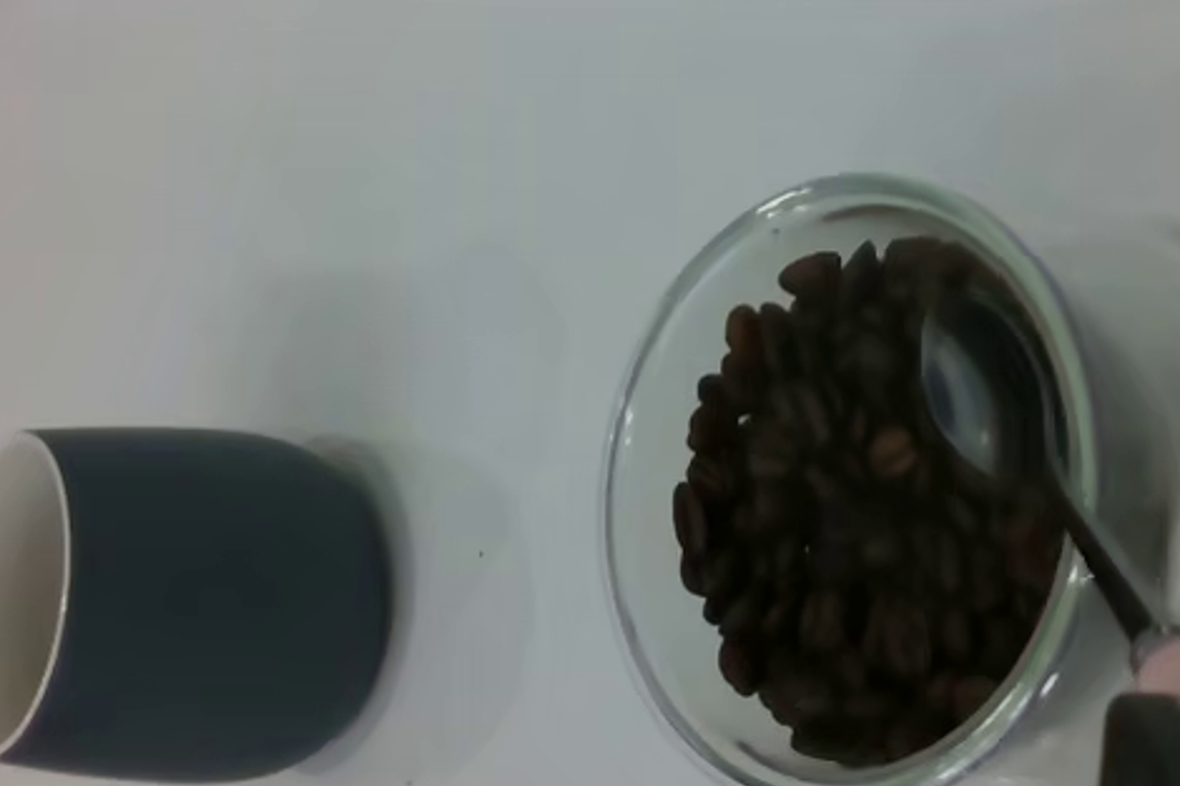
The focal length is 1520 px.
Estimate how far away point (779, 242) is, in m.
0.240
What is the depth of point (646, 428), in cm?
25.0
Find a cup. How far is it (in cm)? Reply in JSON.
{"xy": [166, 613], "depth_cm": 35.7}
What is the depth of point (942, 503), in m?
0.213
